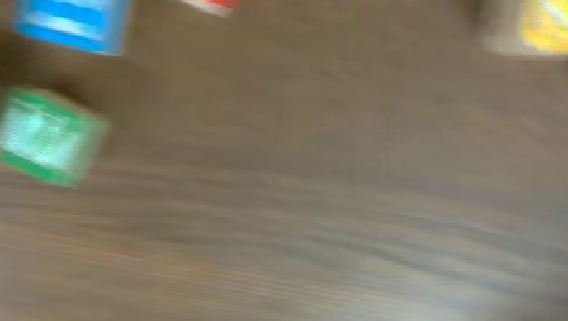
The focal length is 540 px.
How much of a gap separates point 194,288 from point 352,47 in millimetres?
135

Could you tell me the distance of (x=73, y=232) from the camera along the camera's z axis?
24.2 centimetres

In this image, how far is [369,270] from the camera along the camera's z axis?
269 millimetres

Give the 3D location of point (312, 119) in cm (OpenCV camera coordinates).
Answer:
(1.2, -1.8, 25.3)

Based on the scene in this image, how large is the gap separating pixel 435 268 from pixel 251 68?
13.3 centimetres

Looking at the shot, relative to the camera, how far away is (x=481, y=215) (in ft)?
0.90

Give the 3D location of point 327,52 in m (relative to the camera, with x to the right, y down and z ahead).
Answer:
(0.018, -0.048, 0.249)

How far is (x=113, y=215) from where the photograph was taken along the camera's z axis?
0.800 feet

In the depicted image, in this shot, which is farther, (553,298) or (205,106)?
(553,298)

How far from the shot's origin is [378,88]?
0.26 meters

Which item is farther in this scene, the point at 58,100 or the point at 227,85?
the point at 227,85

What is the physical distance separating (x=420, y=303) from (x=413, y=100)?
3.96 inches

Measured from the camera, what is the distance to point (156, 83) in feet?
0.78

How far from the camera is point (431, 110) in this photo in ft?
0.86

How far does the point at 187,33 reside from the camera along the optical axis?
23.7cm

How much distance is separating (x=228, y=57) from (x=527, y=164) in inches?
5.93

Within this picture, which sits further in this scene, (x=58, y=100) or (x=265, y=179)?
(x=265, y=179)

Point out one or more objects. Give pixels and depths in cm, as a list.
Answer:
- green cube (45, 133): 20.4 cm
